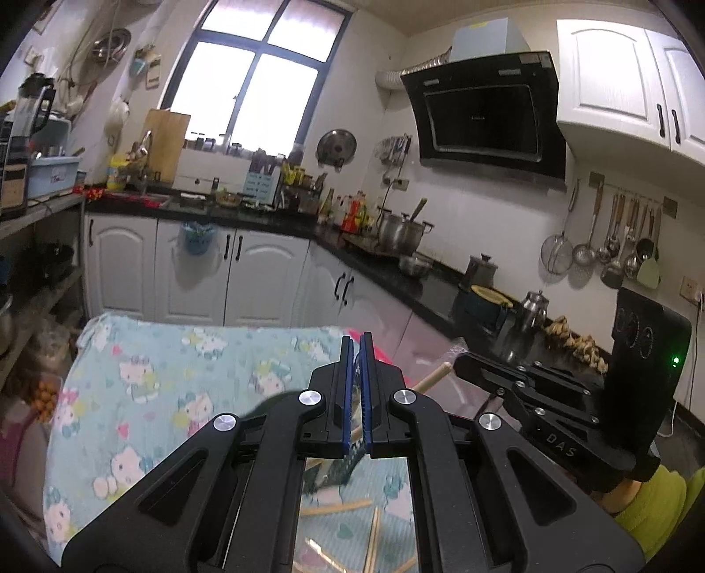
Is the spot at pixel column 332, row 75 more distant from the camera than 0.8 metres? Yes.
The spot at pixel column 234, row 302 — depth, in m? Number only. 1.38
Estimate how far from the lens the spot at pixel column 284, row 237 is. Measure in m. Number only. 1.38
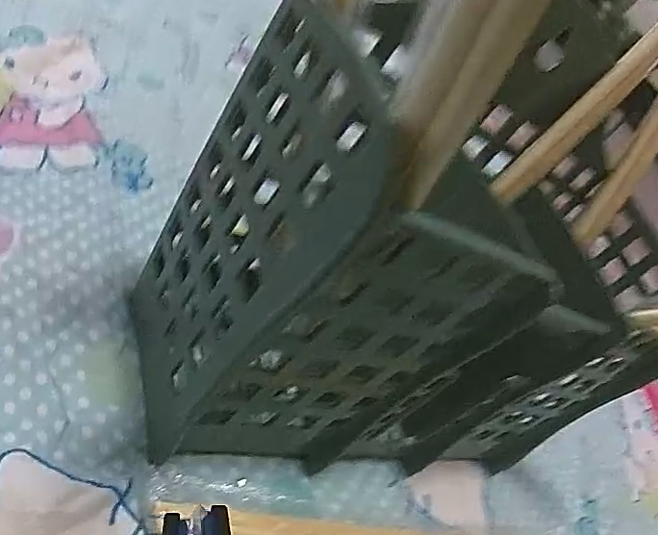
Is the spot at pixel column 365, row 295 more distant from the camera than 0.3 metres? No.
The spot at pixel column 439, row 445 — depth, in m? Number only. 0.21
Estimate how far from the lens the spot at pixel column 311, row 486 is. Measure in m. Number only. 0.19
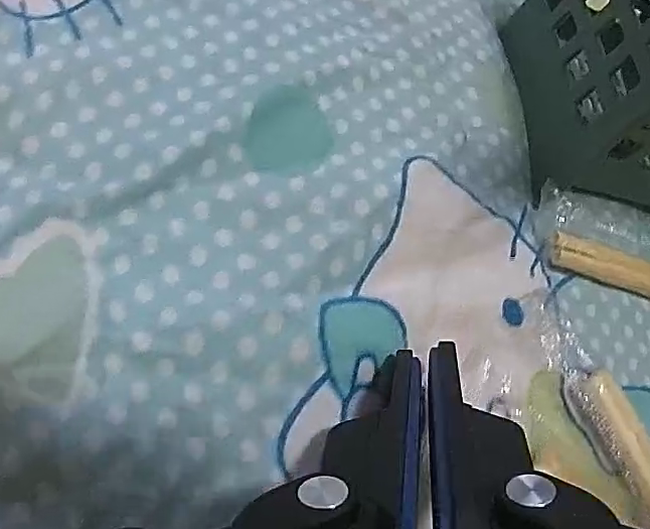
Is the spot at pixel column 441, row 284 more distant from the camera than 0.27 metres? No.
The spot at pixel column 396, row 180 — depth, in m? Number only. 0.14
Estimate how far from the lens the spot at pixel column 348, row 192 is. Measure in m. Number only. 0.13
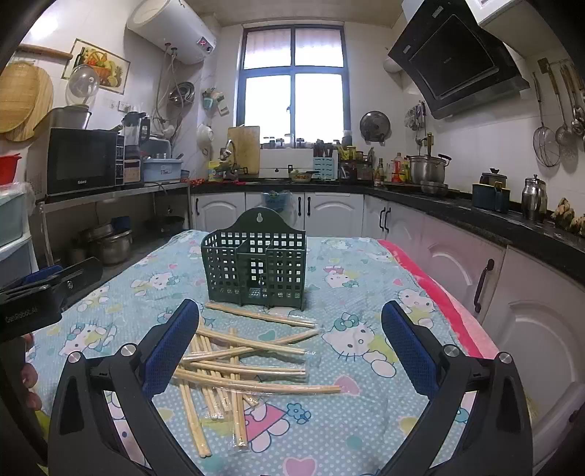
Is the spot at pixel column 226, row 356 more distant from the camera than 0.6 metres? No.
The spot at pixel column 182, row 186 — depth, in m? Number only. 1.41
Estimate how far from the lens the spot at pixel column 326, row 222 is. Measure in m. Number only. 1.53
